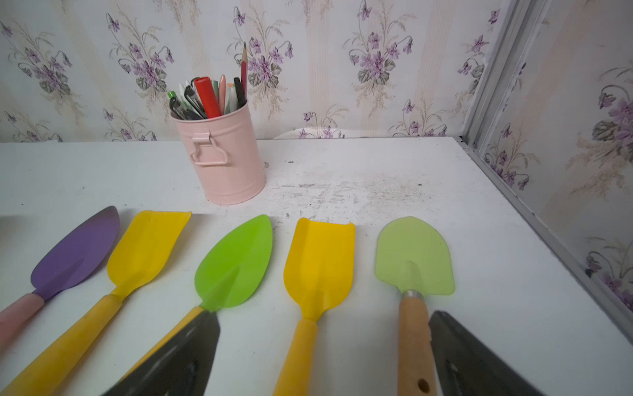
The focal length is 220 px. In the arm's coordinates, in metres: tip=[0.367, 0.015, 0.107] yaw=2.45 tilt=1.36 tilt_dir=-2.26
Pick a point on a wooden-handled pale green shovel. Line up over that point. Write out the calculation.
Wooden-handled pale green shovel: pixel (414, 256)
Going straight down, the gripper lands at: (322, 393)
Error right in the image ≈ 0.103 m
Error up in the image ≈ 0.110 m
Image right, in the arm's axes = (cos(yaw), sin(yaw)) = (cos(2.45), sin(2.45)) = (-0.770, 0.638)
Image up, in the arm's axes = (-sin(yaw), cos(yaw)) = (-0.638, -0.770)
Move = error right × image right + error up × image up = 0.103 × (-0.770, 0.638) + 0.110 × (-0.638, -0.770) = (-0.149, -0.019) m
Target = tip + move = (0.367, 0.015) + (-0.149, -0.019) = (0.218, -0.004) m
Distance to move = √((-0.149)² + (-0.019)²) = 0.150 m
Lined up already (within 0.02 m)? 0.150 ≥ 0.02, so no
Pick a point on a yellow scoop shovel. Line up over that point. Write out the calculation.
Yellow scoop shovel: pixel (318, 261)
Going straight down, the gripper lands at: (322, 393)
Error right in the image ≈ -0.002 m
Error up in the image ≈ 0.098 m
Image right, in the arm's axes = (cos(yaw), sin(yaw)) = (cos(2.45), sin(2.45)) = (-0.770, 0.638)
Image up, in the arm's axes = (-sin(yaw), cos(yaw)) = (-0.638, -0.770)
Move = error right × image right + error up × image up = -0.002 × (-0.770, 0.638) + 0.098 × (-0.638, -0.770) = (-0.061, -0.077) m
Target = tip + move = (0.367, 0.015) + (-0.061, -0.077) = (0.306, -0.062) m
Distance to move = √((-0.061)² + (-0.077)²) = 0.098 m
Lined up already (within 0.02 m)? 0.098 ≥ 0.02, so no
